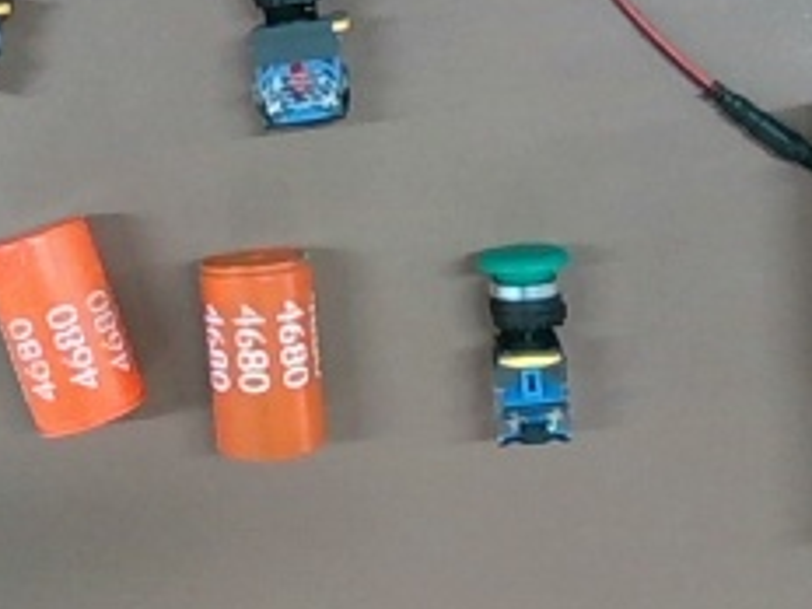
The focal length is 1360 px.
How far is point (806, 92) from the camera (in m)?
0.554
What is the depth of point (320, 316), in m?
0.578
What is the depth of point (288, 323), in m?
0.535
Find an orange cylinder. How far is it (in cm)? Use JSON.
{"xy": [47, 288], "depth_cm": 53.5}
